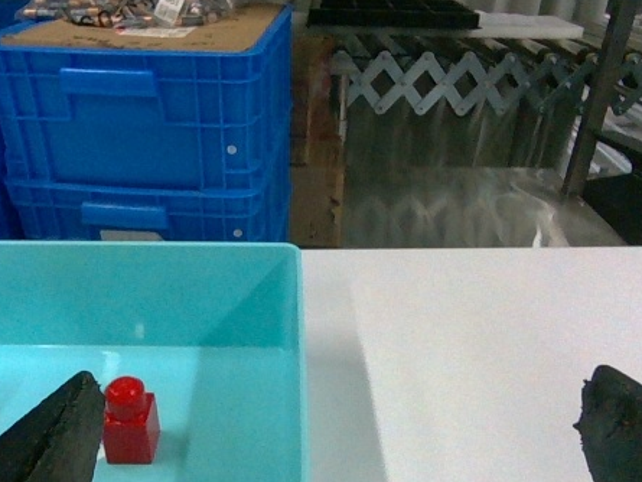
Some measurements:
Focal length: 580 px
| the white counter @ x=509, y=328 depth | 54.5 centimetres |
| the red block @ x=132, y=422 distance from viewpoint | 36.0 centimetres |
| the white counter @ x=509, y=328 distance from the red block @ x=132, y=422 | 34.9 centimetres |
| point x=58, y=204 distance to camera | 68.0 centimetres |
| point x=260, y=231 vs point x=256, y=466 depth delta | 34.1 centimetres |
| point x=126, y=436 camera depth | 36.2 centimetres |
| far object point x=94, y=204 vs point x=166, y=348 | point x=94, y=204 |
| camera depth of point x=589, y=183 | 143.8 centimetres |
